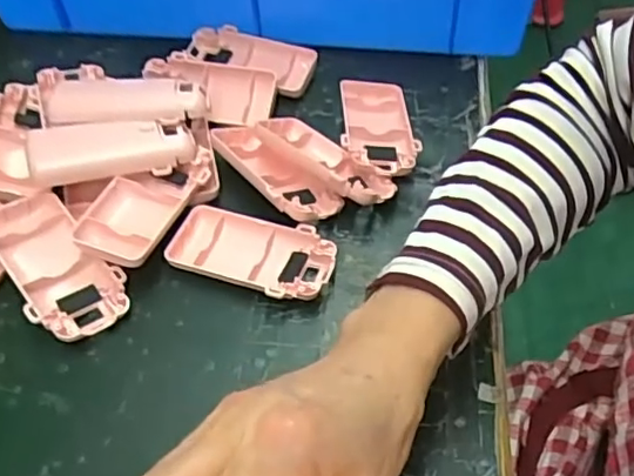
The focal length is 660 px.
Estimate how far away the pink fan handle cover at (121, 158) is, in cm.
40.0
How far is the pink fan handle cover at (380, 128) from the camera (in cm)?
46.1
